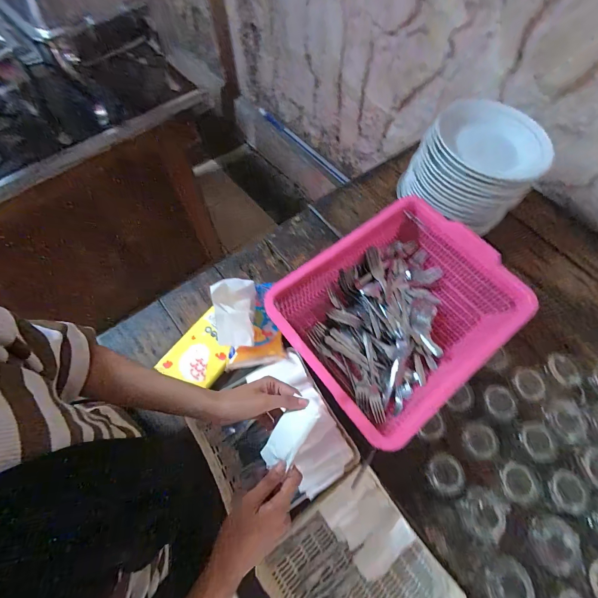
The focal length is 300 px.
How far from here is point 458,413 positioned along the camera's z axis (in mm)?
479

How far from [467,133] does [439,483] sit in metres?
0.642

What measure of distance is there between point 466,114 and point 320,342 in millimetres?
541

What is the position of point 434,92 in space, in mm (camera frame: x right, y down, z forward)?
(396, -602, 874)

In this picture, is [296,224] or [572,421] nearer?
[572,421]

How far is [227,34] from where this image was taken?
4.409ft

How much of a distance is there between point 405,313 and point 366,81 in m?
0.948

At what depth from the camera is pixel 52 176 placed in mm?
650

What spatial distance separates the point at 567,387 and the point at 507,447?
0.179 metres

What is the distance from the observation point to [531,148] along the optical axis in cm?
56.6

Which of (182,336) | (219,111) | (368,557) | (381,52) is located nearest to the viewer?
(368,557)

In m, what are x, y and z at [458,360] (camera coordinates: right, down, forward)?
(0.283, 0.109, 0.532)

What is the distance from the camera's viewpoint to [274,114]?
157.8 cm

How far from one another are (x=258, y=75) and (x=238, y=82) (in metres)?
0.211

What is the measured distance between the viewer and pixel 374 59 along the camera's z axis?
37.84 inches

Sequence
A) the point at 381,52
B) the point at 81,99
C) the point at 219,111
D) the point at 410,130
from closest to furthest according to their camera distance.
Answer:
the point at 81,99
the point at 381,52
the point at 410,130
the point at 219,111

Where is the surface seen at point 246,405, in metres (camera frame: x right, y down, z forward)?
(-0.065, 0.131, 0.369)

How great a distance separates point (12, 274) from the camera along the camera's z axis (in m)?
0.691

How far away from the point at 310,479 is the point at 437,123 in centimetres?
70.2

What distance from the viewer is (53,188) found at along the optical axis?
0.661 meters

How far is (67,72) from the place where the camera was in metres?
0.593

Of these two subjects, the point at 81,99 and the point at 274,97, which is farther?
the point at 274,97

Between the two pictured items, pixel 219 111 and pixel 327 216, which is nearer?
pixel 327 216
